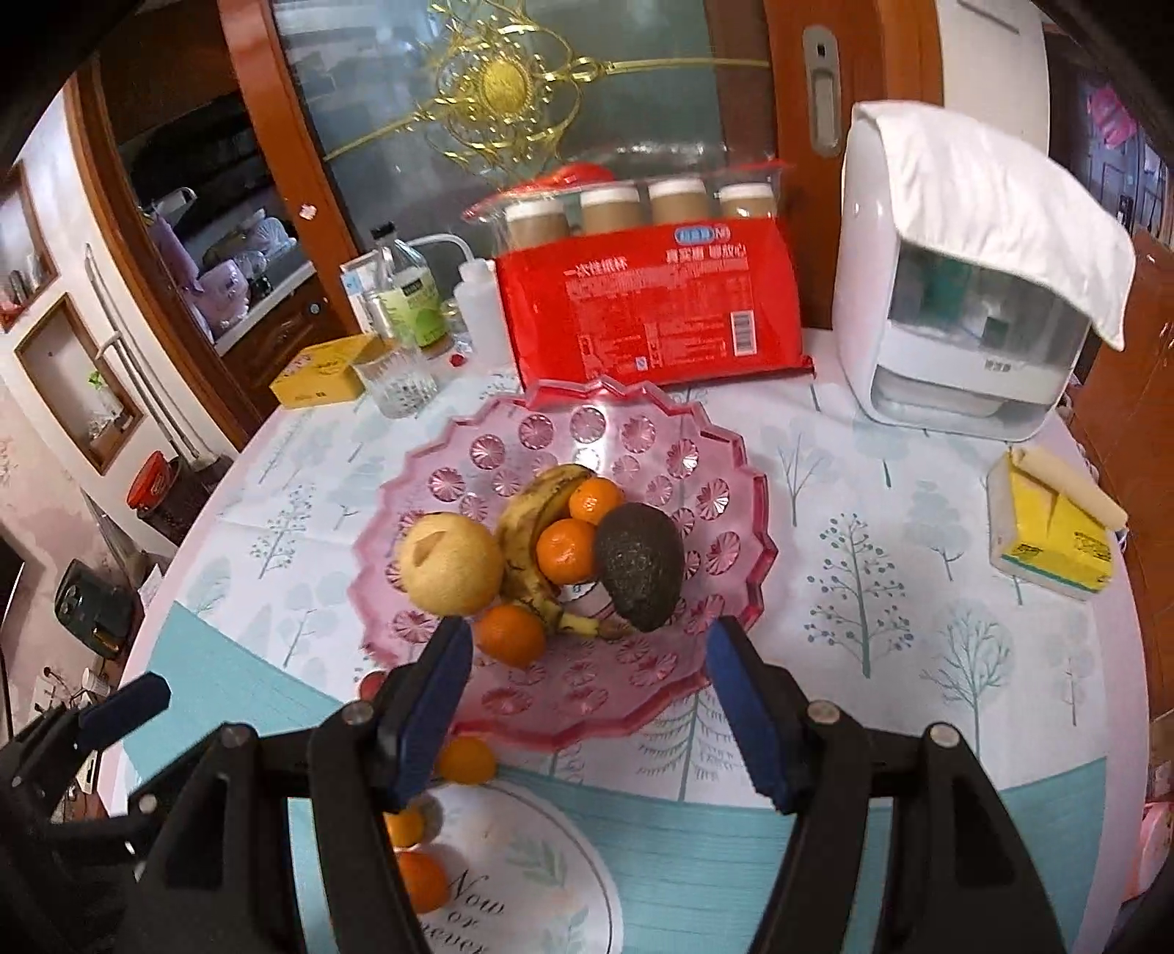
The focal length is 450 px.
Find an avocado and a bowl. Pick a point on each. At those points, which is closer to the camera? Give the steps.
Avocado: pixel (637, 551), depth: about 25.7 cm
Bowl: pixel (682, 465), depth: about 32.0 cm
Compare the depths: 25.7 < 32.0
Closer to the camera: avocado
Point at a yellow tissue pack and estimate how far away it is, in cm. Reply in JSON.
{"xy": [320, 376], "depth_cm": 52.5}
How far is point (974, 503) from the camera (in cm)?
28.9
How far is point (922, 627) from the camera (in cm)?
24.5
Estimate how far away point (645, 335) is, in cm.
38.1
